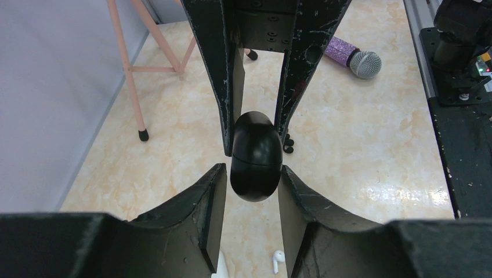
[request] Quick check: the closed black charging case wider than 4 cm? (Y/N)
[reply] N
[request] Give me the depth of the closed black charging case. [cm]
[reply] About 11.2 cm from the camera.
